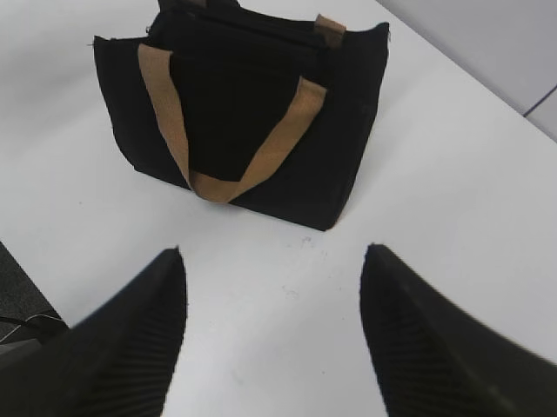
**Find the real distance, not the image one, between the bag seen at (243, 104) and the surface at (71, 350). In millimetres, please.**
303 millimeters

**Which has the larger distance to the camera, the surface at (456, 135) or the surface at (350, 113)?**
the surface at (456, 135)

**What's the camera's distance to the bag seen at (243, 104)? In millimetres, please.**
358 millimeters

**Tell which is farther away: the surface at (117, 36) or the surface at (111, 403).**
the surface at (117, 36)

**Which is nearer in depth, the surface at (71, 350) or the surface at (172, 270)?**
the surface at (71, 350)

